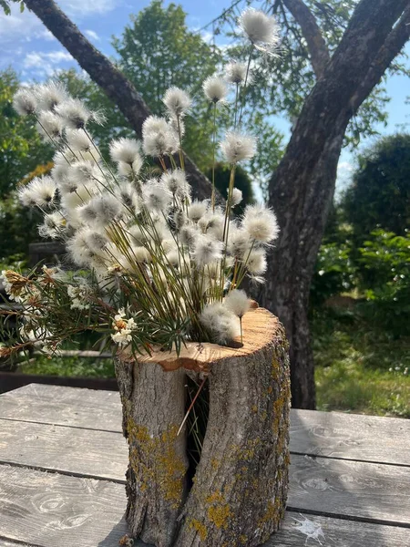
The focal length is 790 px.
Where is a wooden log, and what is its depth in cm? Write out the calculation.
Location: (154, 448)
Edges: (148, 363), (158, 545)
Size in the image = √((158 − 148)² + (545 − 363)²) = 182 px
Physical size ≈ 17.0 cm
Distance from the camera = focal length × physical size ÷ size in the image = 790 × 17.0 ÷ 182 = 73.8 cm
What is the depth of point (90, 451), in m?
0.96
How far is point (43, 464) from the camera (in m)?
0.93
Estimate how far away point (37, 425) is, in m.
1.06
